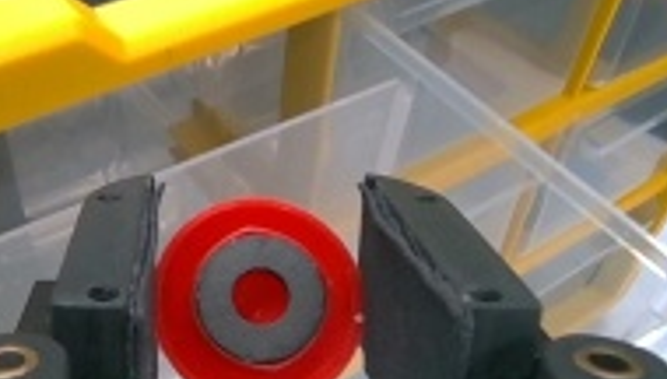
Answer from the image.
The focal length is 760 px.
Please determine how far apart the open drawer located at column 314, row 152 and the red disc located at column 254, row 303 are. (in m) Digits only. 0.072
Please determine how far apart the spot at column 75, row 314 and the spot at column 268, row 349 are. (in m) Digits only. 0.026
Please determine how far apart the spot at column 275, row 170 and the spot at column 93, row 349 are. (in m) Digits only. 0.085
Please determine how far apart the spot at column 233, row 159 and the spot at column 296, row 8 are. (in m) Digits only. 0.037
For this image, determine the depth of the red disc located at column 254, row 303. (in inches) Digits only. 3.5
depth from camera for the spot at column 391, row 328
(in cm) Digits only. 9.3
